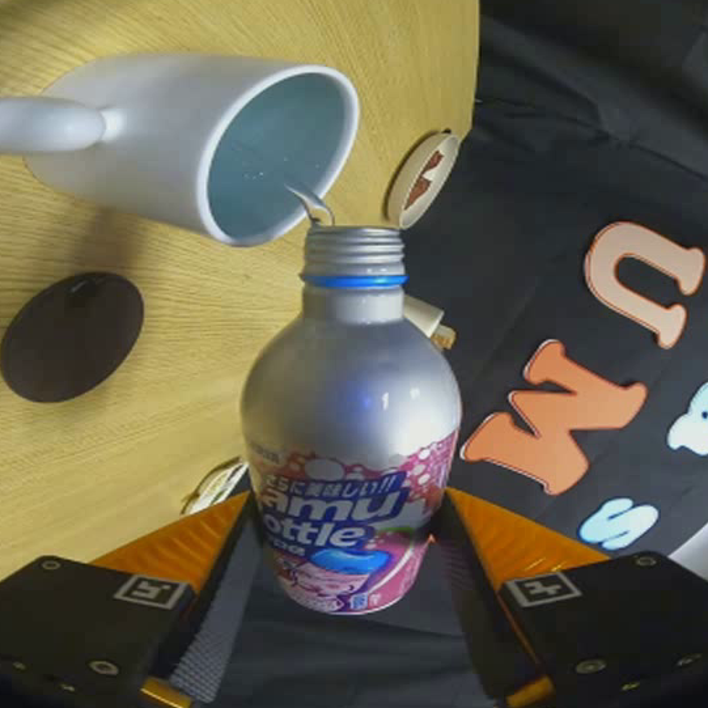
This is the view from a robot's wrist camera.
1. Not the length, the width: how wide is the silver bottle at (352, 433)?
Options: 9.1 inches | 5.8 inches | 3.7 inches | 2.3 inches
2.3 inches
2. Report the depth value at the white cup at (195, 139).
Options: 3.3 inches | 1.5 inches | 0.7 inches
3.3 inches
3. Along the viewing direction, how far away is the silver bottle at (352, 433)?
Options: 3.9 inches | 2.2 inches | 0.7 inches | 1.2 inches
3.9 inches
